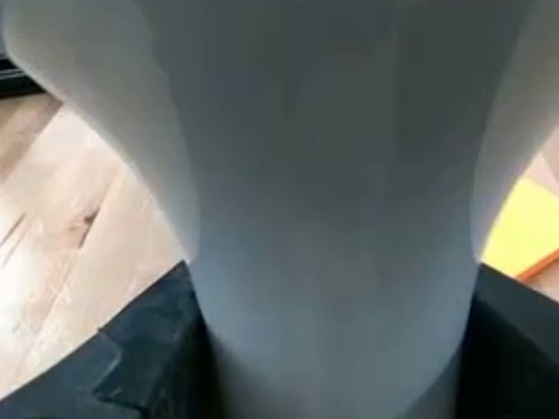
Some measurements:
What's the range from the camera to the spot at pixel 153,376 in millimetres? Just the number.
63
Figure out whether the spot at pixel 475,186 or the spot at pixel 83,200 is nearer the camera.
spot at pixel 475,186
Estimate how far from the lens the spot at pixel 265,261 is. Give it in millimetres. Just the number.
70
From the camera's point of view, is the spot at pixel 245,271 more than 55 millimeters away? Answer yes or no.
Yes.
What's the depth of the spot at pixel 514,416 in this frame in millimetres? Just the number.
74
Please tell me the depth of the spot at pixel 334,295 as seen from the camera. Give it in millimetres. Just the number.
71
I need the actual distance from the spot at pixel 245,271 to the spot at pixel 83,200, not the on-screen one. Give it in millimetres. Just the number.
346
Can you measure the spot at pixel 475,186 to the spot at pixel 514,416 in millimetres? Just the number.
27
